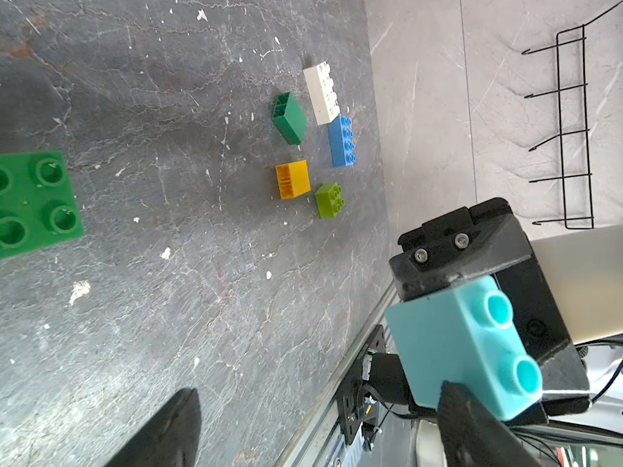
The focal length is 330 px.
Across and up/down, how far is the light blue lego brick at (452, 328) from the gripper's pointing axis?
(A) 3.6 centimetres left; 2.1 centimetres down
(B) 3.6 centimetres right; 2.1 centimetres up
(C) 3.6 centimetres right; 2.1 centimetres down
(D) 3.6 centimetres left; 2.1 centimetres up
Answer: (B) 3.6 centimetres right; 2.1 centimetres up
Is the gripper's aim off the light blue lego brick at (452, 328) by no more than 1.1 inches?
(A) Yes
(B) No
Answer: (B) No
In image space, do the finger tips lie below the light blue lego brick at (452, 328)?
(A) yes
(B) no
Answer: (A) yes
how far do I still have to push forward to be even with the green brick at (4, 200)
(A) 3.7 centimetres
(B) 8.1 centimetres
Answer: (A) 3.7 centimetres
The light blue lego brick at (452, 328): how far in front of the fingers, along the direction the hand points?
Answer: 0.7 centimetres
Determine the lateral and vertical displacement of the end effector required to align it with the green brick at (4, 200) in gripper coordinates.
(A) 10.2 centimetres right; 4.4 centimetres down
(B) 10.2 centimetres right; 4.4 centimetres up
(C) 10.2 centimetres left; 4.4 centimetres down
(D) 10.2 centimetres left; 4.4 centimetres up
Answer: (D) 10.2 centimetres left; 4.4 centimetres up
